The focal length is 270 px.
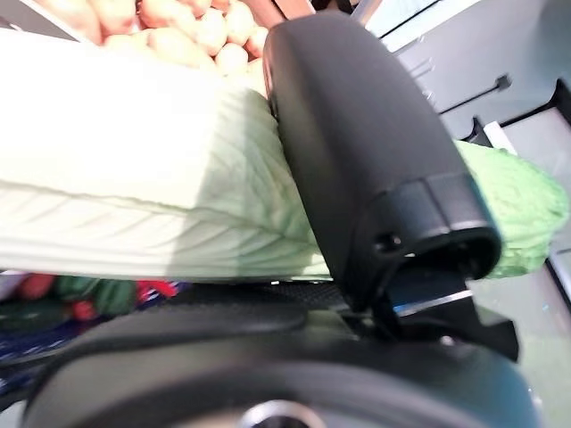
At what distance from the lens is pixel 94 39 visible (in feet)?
1.01

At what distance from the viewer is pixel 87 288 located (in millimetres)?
474

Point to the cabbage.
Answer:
[135, 205]

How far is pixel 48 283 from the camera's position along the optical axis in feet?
1.47
